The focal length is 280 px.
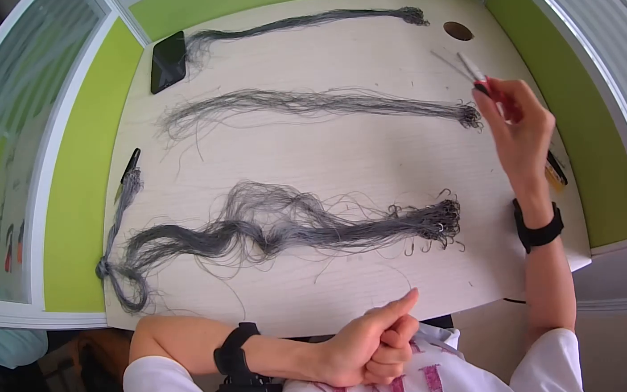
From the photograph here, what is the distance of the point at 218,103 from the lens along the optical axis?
400mm

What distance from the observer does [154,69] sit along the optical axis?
44.2 cm

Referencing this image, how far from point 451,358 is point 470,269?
0.119 m

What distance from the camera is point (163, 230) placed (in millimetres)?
347

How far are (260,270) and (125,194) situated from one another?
258 mm

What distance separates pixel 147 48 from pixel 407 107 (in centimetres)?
57.2

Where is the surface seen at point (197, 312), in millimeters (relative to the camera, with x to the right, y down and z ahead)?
(-154, 151, 314)

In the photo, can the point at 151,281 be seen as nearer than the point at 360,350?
No

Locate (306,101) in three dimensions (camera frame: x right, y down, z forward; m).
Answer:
(-0.010, -0.137, 0.380)

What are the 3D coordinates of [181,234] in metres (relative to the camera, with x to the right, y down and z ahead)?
(-0.181, 0.052, 0.342)

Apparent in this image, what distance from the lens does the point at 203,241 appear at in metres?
0.336

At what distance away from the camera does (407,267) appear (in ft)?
0.991

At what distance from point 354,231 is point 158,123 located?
0.364 m

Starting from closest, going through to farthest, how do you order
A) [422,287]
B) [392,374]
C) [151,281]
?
[392,374] < [422,287] < [151,281]

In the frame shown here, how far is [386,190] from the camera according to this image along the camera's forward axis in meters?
0.329

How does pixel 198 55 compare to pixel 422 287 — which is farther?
pixel 198 55

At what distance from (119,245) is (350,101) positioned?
414 mm

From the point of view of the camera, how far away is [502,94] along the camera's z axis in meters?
0.230

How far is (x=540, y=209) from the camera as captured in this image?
0.207 meters

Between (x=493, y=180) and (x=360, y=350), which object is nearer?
(x=360, y=350)

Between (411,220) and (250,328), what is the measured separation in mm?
221

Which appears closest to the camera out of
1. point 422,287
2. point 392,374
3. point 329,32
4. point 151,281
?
point 392,374

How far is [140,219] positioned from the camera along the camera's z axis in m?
0.358
